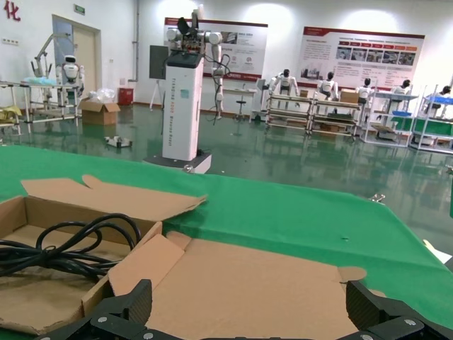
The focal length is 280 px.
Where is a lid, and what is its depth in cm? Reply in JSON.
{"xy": [140, 203], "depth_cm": 57.5}
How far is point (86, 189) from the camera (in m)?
0.61
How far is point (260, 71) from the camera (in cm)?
650.5
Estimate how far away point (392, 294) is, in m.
0.40
